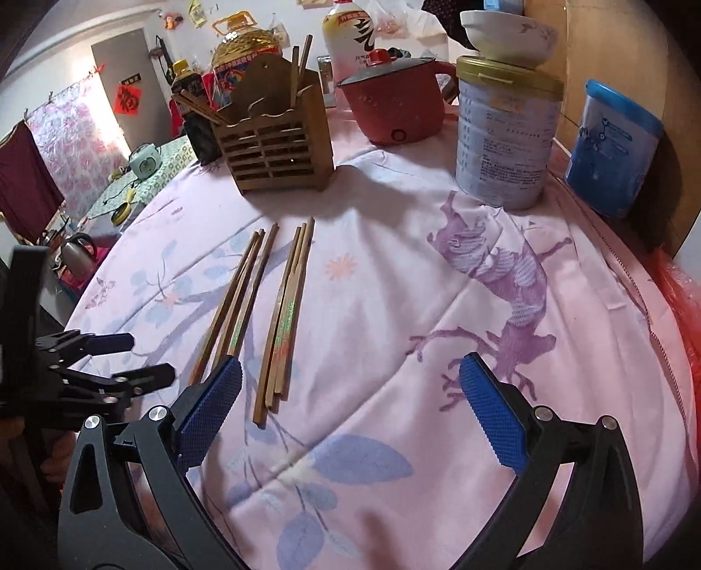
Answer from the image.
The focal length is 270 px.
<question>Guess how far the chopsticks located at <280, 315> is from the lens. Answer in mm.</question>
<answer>~228 mm</answer>
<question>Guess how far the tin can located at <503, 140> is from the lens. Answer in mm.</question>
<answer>~225 mm</answer>
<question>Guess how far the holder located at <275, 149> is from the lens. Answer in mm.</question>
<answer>~308 mm</answer>
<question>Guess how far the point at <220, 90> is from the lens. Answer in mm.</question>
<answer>~457 mm</answer>
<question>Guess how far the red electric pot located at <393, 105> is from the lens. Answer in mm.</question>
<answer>~334 mm</answer>
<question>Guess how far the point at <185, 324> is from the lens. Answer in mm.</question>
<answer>~238 mm</answer>
